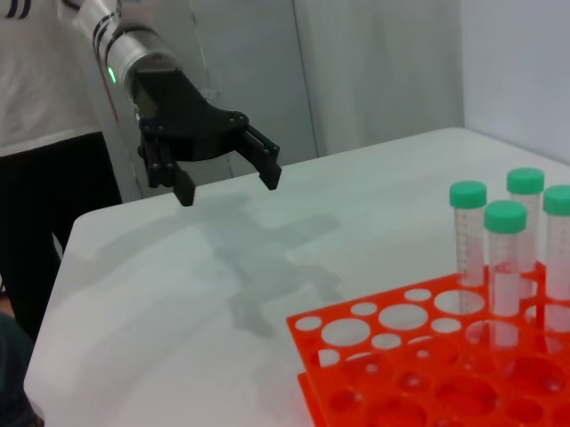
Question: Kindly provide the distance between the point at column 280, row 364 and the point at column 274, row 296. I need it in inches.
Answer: 3.7 inches

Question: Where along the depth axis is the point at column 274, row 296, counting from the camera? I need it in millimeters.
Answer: 481 millimeters

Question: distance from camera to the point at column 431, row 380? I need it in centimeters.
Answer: 29.1 centimeters

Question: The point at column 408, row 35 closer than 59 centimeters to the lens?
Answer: no

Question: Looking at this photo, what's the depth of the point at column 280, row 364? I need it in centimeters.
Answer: 39.5 centimeters

